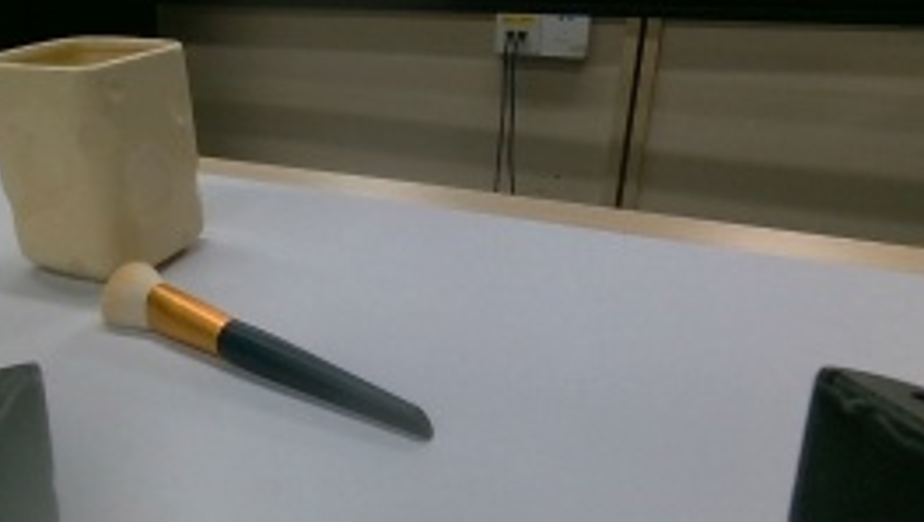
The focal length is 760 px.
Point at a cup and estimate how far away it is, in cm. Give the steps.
Location: (89, 110)
Edges: (2, 176), (193, 132)
Size in the image = sqrt((193 - 2)^2 + (176 - 132)^2) = 196 px
True size ≈ 9.6 cm
Distance = focal length * true size / size in the image = 760 * 9.6 / 196 = 37.2 cm
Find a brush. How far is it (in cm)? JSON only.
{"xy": [145, 306], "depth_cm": 33.5}
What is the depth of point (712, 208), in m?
1.44
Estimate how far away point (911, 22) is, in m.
1.14
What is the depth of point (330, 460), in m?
0.26
